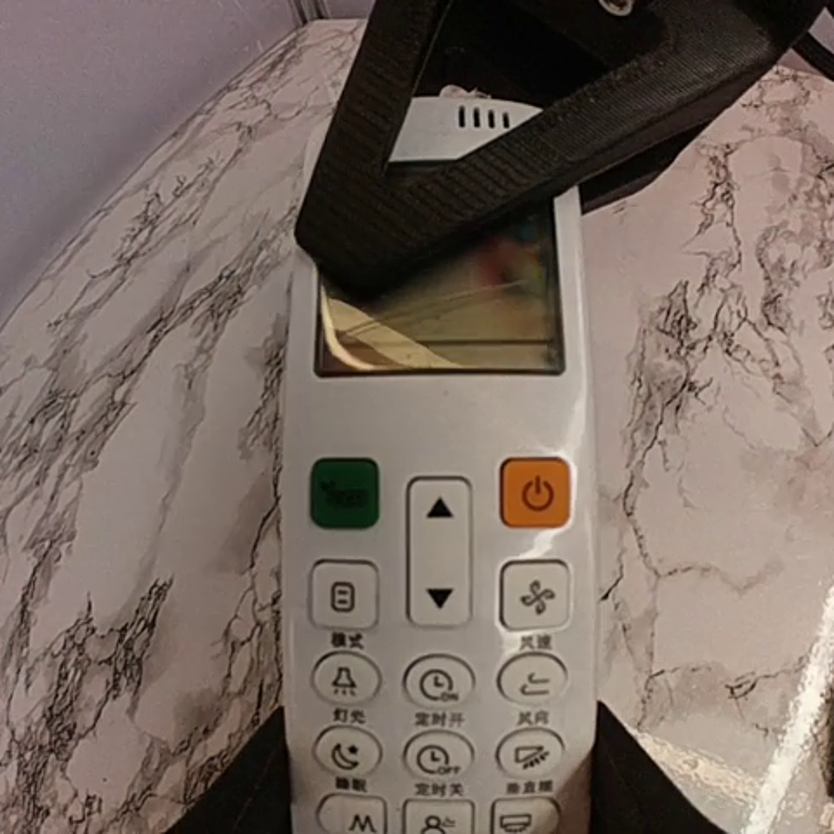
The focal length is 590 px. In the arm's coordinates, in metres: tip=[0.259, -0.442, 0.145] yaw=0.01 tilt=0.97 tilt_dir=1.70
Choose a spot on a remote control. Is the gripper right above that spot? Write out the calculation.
Remote control: pixel (440, 522)
Going straight down, the gripper lands at: (439, 734)
Offset right in the image ≈ 0.006 m
Offset up in the image ≈ 0.028 m
Image right, in the arm's axes = (cos(yaw), sin(yaw)) = (cos(0.01), sin(0.01)) = (1.000, 0.010)
Image up, in the arm's axes = (-sin(yaw), cos(yaw)) = (-0.010, 1.000)
Move = offset right * image right + offset up * image up = 0.006 * (1.000, 0.010) + 0.028 * (-0.010, 1.000) = (0.006, 0.028) m
Target = tip + move = (0.259, -0.442) + (0.006, 0.028) = (0.265, -0.414) m
Distance to move = sqrt(0.006^2 + 0.028^2) = 0.029 m
Lined up (within 0.02 m)? 0.029 >= 0.02, so no
